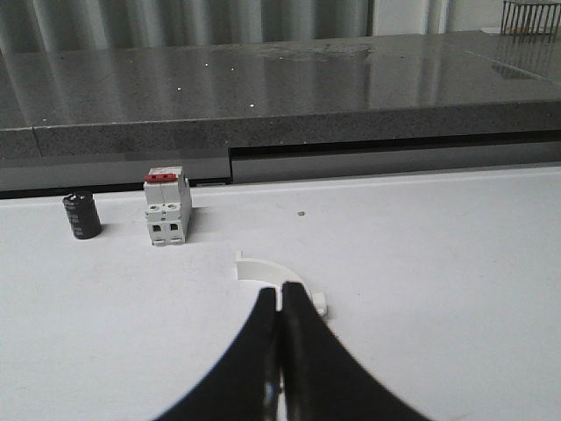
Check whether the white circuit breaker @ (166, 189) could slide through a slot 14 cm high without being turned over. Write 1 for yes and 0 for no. 1
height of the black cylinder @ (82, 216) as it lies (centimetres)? Roughly 5.0 cm.
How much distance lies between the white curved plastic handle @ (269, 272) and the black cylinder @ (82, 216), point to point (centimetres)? Roughly 21.9 cm.
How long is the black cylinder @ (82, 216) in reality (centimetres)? Roughly 5.1 cm.
